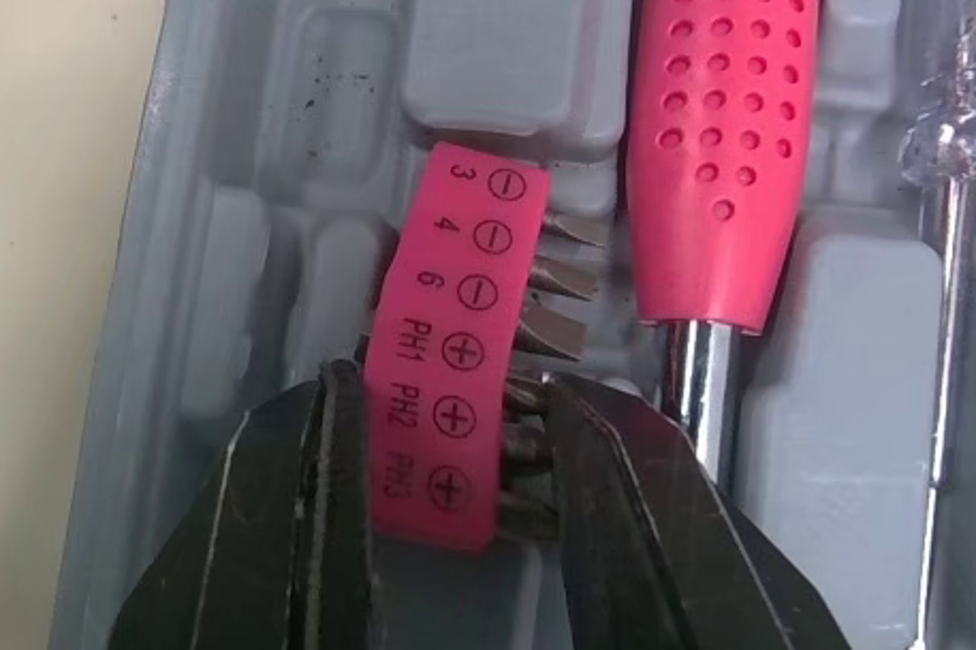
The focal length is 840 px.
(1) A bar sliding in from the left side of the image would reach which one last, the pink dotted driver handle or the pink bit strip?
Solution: The pink dotted driver handle.
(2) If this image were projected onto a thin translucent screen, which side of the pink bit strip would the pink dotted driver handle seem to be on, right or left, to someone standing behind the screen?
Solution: Left.
